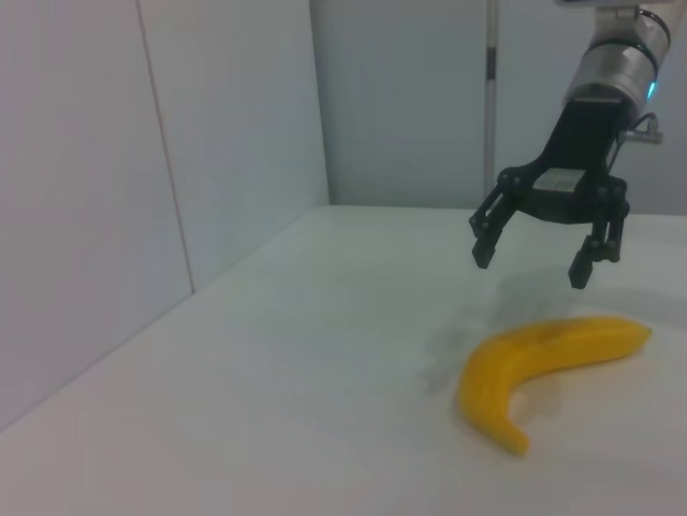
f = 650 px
The actual distance between pixel column 181, row 296 and pixel column 188, row 287 is close to 1.3cm.
Measured point to point, pixel column 478, row 200 and pixel column 389, row 479 are 56.5cm apart.
Pixel column 522, row 109 appears at a camera distance of 82.8cm.
Of pixel column 181, row 296 and pixel column 380, row 114, the one in front from the camera's view is pixel column 181, row 296.
In the depth comparison of pixel column 478, row 200 and pixel column 389, row 479, the closer one is pixel column 389, row 479.
In camera coordinates, pixel column 188, row 287 has a depth of 68.0cm.
